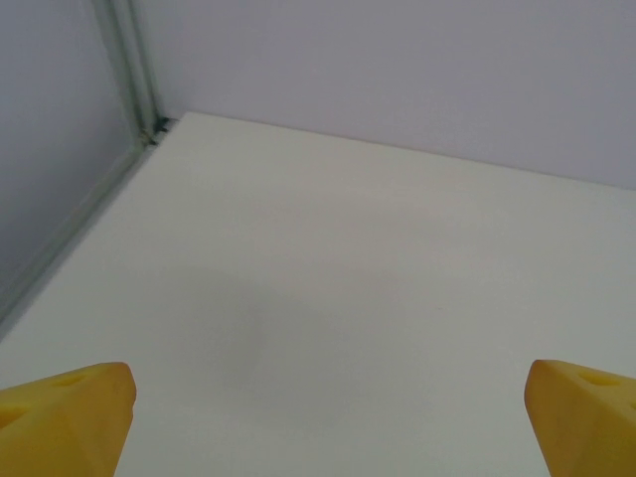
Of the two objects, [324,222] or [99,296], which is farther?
[324,222]

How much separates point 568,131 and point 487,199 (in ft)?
0.40

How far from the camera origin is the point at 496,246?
14.70 inches

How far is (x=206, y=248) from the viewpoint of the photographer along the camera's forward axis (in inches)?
13.32

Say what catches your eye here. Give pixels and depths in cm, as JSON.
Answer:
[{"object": "bare table", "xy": [328, 248], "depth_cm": 35.2}]

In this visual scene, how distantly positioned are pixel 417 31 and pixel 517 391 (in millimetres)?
335

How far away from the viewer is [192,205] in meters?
0.37

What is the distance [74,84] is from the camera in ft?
1.27

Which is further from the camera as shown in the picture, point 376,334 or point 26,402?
point 376,334

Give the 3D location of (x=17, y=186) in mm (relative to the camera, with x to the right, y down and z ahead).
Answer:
(-268, -47, 347)

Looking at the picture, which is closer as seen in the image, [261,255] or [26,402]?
[26,402]

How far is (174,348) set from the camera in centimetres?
27.4

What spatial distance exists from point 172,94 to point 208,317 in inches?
12.73

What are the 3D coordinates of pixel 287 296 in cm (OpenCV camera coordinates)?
(-2.2, 4.6, 31.3)

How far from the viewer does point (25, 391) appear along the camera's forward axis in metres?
0.08

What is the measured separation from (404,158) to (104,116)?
1.154 feet

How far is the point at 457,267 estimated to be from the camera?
351 millimetres

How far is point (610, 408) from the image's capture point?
0.221 feet
